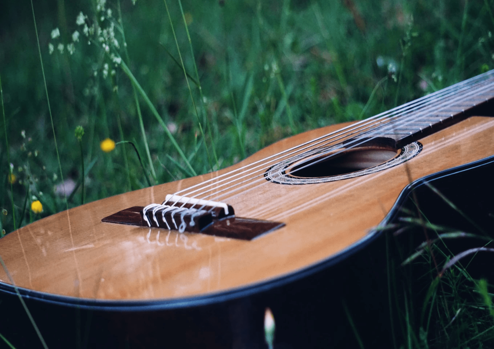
Report the depth value at the grass stem at (156, 115).
a. 42.4 centimeters
b. 74.8 centimeters
b. 74.8 centimeters

How far back from the lens is the guitar soundhole at (340, 163)?
a. 141.3 centimeters
b. 35.1 centimeters
c. 70.4 centimeters
d. 17.5 centimeters
c. 70.4 centimeters

